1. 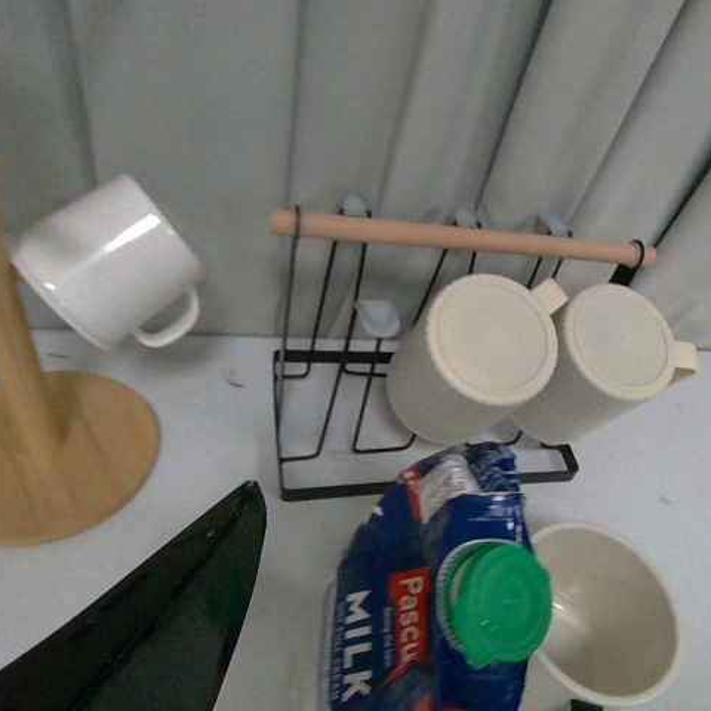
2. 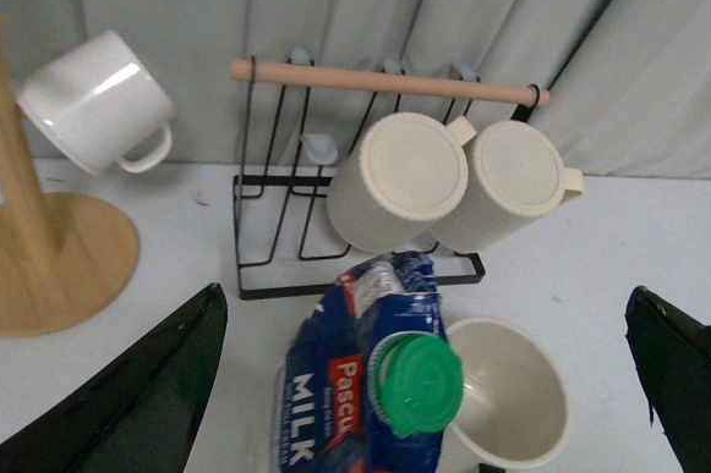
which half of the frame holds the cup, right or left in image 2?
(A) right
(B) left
B
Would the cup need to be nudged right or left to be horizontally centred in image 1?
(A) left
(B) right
B
